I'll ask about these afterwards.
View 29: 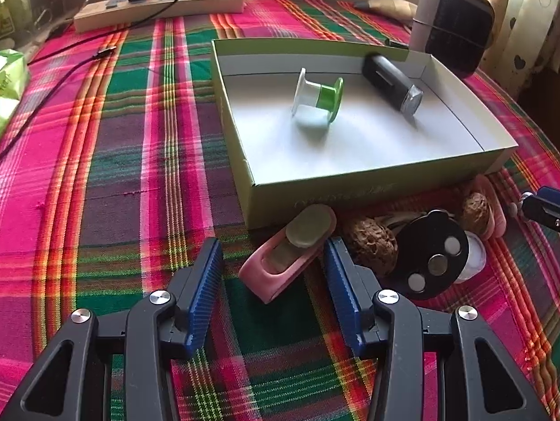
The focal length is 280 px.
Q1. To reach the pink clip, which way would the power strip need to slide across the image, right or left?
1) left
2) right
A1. 2

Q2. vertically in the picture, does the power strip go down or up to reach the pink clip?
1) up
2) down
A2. 2

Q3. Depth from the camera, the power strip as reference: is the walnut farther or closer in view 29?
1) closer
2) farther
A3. 1

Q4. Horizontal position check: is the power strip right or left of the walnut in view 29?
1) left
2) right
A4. 1

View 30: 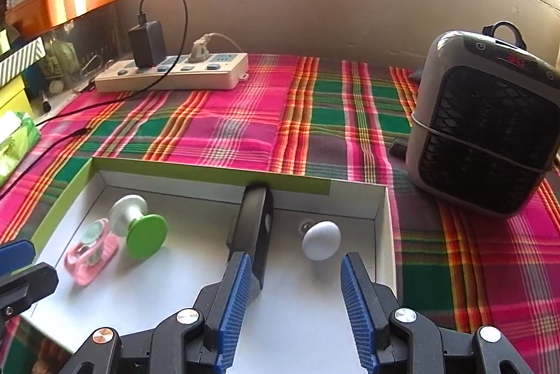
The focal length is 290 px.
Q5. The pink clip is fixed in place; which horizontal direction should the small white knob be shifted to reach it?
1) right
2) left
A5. 2

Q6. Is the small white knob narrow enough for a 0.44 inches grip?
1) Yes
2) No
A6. 2

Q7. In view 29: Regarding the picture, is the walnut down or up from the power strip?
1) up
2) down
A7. 2

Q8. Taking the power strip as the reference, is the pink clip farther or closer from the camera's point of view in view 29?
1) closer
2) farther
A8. 1

